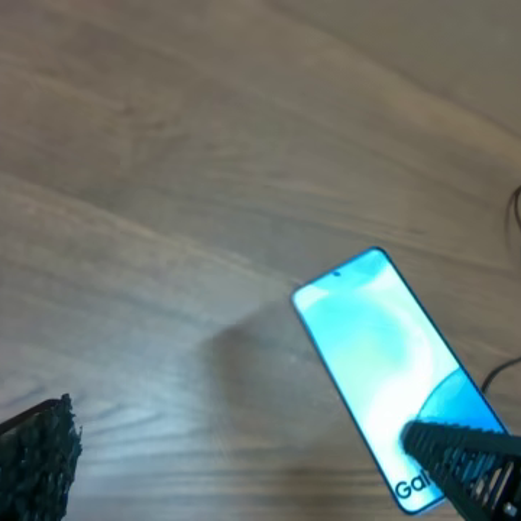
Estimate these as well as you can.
Measured along the approach axis, the fingertips are short of the phone at column 387, row 355 by 171 mm.
To reach the phone at column 387, row 355, the hand has to go right.
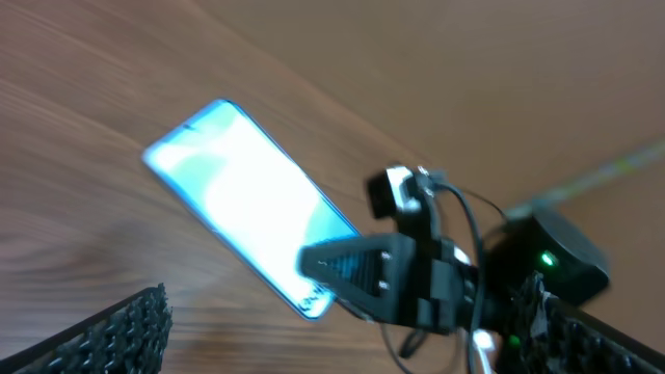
Measured along the approach axis, the fingertips are short of the phone at column 247, row 191 by 134 mm.
To reach the phone at column 247, row 191, the hand has to go left.
